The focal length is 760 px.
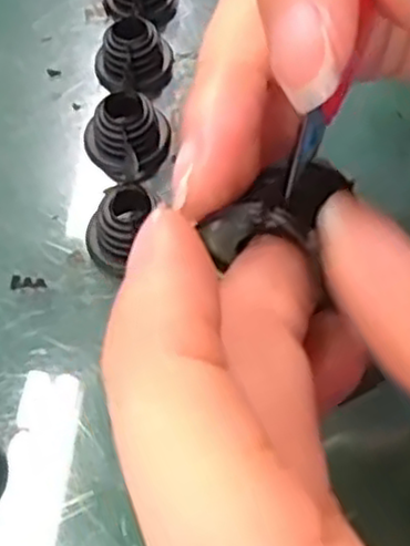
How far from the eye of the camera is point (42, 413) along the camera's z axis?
960 millimetres

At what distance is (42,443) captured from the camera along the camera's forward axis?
950 mm

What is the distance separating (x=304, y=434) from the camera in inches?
3.90

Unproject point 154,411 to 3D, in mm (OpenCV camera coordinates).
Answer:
(-5, 13, 77)

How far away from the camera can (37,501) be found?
926 millimetres

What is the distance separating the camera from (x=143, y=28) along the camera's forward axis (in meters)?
0.251

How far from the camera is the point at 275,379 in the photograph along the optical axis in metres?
0.103

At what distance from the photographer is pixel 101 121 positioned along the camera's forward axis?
232 mm

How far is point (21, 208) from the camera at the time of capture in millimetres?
638

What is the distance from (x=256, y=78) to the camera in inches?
4.55
